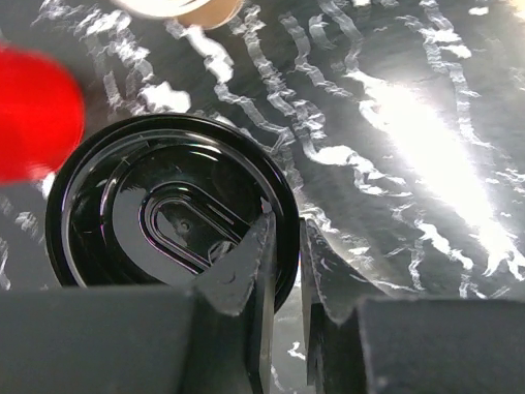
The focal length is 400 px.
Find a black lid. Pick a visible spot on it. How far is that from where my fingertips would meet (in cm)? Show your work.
Where the fingertips would meet: pixel (290, 226), depth ≈ 14.9 cm
Black lid: pixel (160, 193), depth ≈ 15.2 cm
Forward = object depth − fingertip depth = 15.2 − 14.9 = 0.3 cm
Right of the fingertips ≈ -4.9 cm
Down from the fingertips ≈ -1.2 cm
Distance = √(forward² + right² + down²) = √(0.3² + (-4.9)² + (-1.2)²) = 5.1 cm
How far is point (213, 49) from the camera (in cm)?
32.2
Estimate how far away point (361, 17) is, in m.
0.314
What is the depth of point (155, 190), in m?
0.152
